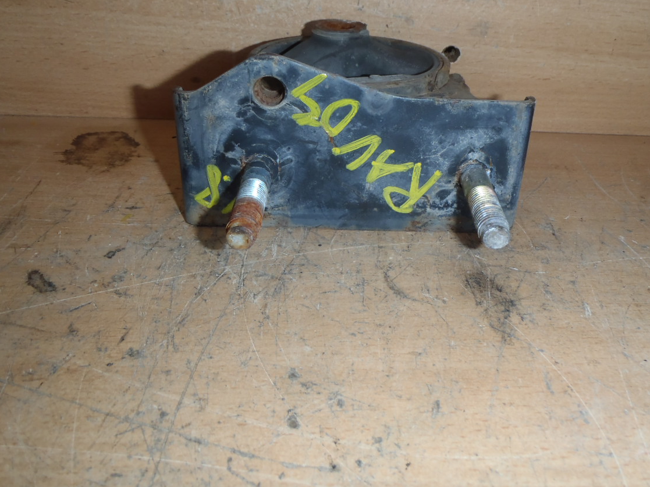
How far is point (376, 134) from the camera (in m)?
0.230
